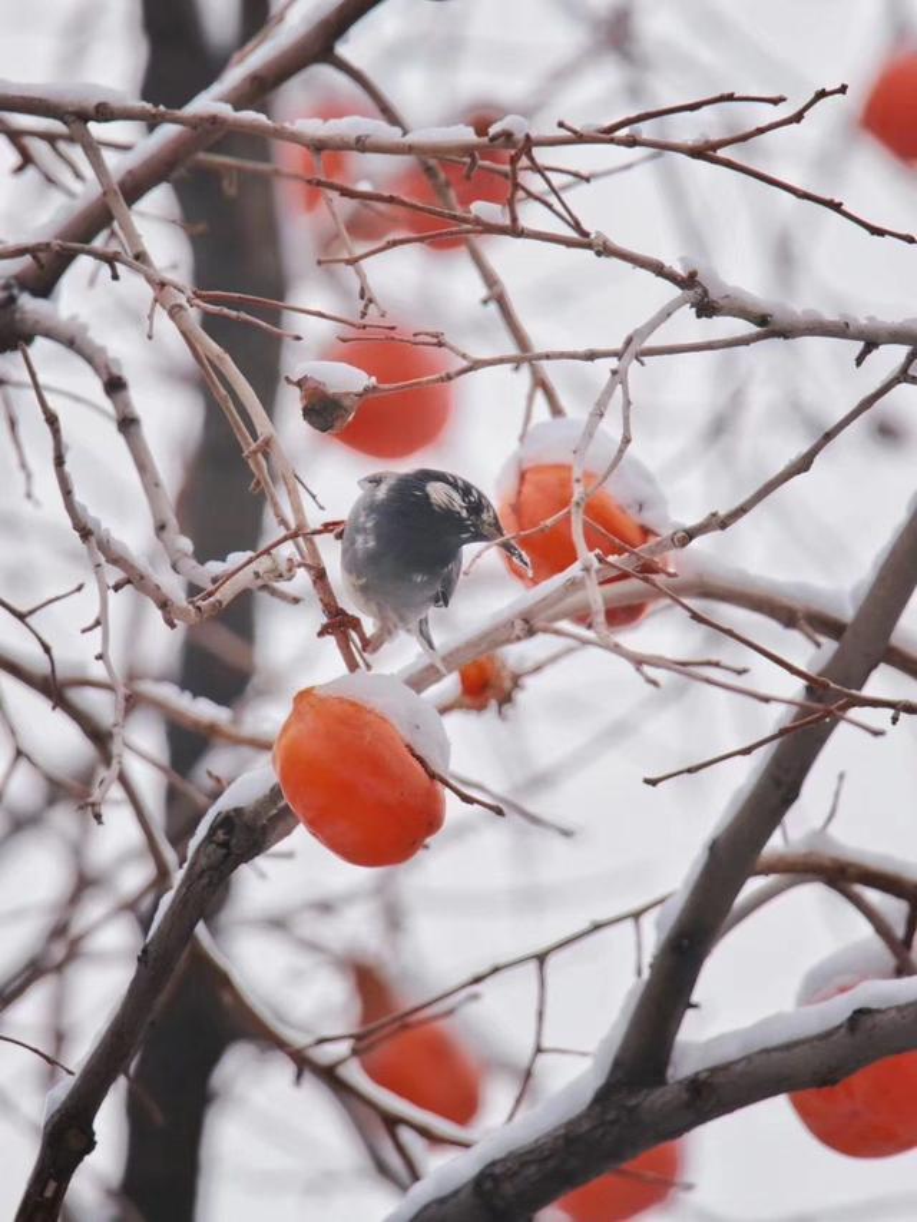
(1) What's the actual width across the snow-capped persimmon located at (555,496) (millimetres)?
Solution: 66 mm
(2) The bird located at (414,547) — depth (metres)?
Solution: 0.88 m
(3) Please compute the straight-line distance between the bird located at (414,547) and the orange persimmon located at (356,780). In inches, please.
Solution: 4 in
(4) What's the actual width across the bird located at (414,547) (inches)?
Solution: 3 in
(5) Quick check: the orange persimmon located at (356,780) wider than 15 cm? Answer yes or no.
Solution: no
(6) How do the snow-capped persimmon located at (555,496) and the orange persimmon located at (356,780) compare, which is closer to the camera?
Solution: the orange persimmon
